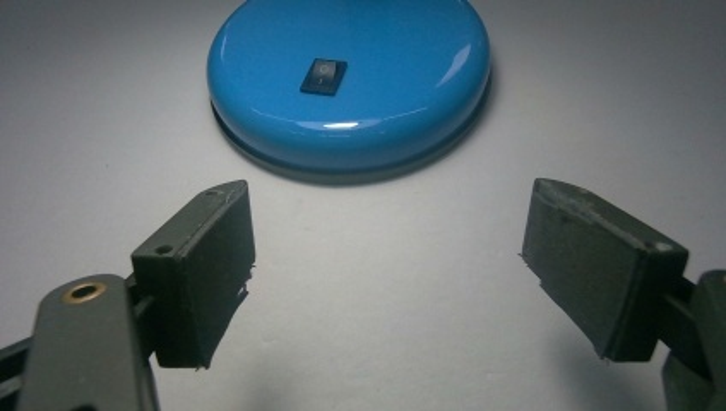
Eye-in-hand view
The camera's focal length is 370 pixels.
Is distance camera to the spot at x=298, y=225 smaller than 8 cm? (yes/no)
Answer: No
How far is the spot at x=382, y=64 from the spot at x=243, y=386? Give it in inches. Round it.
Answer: 5 in
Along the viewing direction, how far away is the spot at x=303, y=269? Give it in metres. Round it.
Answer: 0.14 m
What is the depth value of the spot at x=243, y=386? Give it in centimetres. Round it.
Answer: 12 cm
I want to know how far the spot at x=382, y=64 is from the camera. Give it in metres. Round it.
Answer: 0.17 m
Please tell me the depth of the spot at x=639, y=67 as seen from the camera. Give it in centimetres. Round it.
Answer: 19 cm
